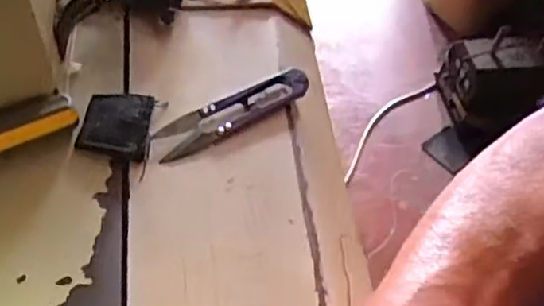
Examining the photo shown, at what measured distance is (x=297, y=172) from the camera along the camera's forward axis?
356 mm

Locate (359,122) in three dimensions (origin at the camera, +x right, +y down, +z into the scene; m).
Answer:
(0.182, -0.065, 1.404)

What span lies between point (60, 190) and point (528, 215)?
228mm

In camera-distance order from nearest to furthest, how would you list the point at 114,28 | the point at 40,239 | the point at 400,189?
the point at 40,239 < the point at 114,28 < the point at 400,189

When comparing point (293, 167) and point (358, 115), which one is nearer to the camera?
point (293, 167)

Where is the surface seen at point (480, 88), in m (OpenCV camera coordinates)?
(0.394, -0.123, 1.287)

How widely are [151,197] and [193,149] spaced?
39mm

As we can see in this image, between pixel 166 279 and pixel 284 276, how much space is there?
0.057 m

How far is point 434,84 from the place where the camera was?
146.0 centimetres

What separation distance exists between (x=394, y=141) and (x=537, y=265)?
1097 millimetres

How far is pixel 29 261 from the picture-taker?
0.999 ft

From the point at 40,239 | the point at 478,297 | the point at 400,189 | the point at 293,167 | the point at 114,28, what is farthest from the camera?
the point at 400,189

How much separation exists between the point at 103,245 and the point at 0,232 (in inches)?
2.11

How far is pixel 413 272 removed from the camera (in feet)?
0.943

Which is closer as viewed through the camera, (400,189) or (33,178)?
(33,178)

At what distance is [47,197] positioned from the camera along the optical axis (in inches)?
12.99

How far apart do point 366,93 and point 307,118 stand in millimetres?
1077

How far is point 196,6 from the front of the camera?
1.390 feet

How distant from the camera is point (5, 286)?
295mm

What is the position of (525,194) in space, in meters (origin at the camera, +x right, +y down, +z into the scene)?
(0.113, 0.019, 0.307)

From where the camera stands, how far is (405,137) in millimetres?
1386

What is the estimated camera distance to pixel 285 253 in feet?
1.061

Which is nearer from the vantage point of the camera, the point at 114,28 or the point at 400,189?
the point at 114,28
